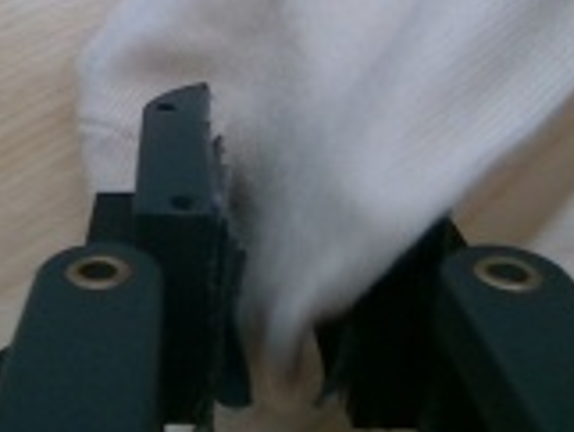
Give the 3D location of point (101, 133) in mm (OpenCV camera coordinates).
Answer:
(-29, -13, 117)

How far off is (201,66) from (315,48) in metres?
0.023

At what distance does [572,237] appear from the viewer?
4.66 inches

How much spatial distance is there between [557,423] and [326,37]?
0.056 meters

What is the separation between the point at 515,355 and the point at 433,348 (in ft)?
0.056

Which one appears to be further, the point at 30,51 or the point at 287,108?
the point at 30,51

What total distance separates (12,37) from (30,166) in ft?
0.097

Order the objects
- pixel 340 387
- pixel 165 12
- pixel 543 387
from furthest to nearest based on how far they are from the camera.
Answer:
pixel 165 12
pixel 340 387
pixel 543 387

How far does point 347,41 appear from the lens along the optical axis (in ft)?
0.324

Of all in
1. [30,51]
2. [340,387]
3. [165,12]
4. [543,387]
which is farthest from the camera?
[30,51]

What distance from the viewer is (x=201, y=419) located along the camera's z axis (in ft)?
0.299

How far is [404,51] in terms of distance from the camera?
0.094m

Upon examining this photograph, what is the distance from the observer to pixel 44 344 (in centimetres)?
6.3

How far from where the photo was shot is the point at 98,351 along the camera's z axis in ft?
0.206

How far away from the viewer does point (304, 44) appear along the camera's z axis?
100 mm

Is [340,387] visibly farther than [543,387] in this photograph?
Yes

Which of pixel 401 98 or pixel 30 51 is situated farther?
pixel 30 51

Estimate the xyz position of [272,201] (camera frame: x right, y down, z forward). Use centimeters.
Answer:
(-0.2, -0.2, 9.5)

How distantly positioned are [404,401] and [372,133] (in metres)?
0.029

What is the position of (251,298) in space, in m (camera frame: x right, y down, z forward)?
(-0.004, 0.009, 0.092)

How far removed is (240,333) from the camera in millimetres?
92

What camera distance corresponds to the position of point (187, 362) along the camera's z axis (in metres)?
0.081
